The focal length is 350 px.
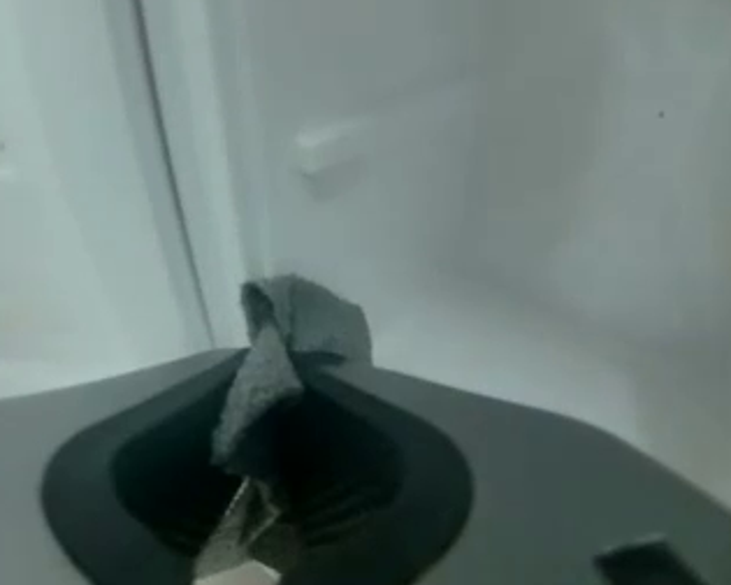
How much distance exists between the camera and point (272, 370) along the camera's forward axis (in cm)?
9.8

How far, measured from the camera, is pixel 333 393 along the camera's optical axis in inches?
3.47

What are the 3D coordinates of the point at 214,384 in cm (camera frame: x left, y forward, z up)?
(3.7, 8.7, -2.5)

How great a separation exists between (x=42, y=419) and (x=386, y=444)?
71mm

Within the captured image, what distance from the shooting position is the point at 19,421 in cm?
5.3

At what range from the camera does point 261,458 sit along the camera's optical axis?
10.1cm

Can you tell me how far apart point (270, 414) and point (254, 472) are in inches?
0.83

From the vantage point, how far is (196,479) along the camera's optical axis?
86mm

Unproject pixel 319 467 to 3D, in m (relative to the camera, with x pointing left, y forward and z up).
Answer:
(0.011, 0.099, -0.049)

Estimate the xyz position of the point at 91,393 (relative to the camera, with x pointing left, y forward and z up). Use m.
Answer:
(0.061, 0.069, -0.028)

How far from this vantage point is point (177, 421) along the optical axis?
73 mm

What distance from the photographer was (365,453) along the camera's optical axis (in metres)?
0.082

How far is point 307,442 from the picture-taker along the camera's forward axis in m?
0.098

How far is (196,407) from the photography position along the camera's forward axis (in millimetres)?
79
